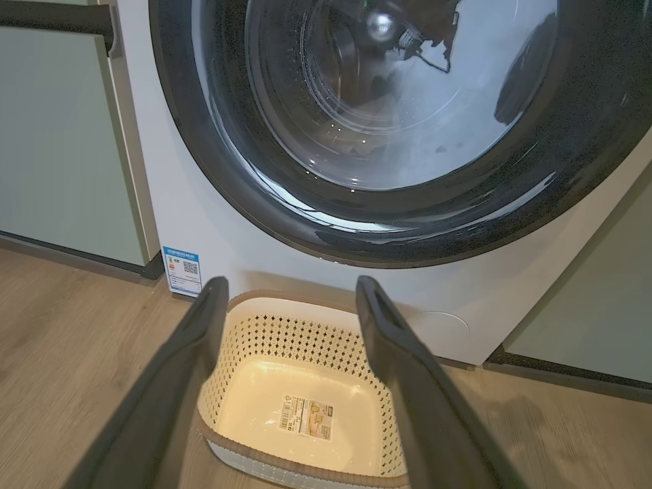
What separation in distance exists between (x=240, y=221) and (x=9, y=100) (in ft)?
1.218

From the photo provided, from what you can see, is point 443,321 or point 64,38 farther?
point 443,321

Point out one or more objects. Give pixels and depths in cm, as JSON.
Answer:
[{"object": "door", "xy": [403, 231], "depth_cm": 41.5}]

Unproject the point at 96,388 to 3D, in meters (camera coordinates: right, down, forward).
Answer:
(-0.370, 0.235, 0.503)

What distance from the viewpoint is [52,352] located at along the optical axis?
0.533m

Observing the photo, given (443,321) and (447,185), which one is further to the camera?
(443,321)

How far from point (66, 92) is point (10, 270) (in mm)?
501

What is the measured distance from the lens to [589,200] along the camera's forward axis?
1.278 feet

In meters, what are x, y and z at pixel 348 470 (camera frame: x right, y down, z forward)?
(0.030, 0.315, 0.471)

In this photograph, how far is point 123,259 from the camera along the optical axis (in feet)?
1.942

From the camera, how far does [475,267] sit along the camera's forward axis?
0.476 metres

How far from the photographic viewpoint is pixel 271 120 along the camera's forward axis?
398mm

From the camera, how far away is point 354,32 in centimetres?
33.8

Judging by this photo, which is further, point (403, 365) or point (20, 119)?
point (20, 119)

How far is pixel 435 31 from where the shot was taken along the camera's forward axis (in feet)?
1.053

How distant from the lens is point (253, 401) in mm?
524

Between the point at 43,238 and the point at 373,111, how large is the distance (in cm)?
65.9

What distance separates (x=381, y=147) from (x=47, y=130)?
0.473 metres
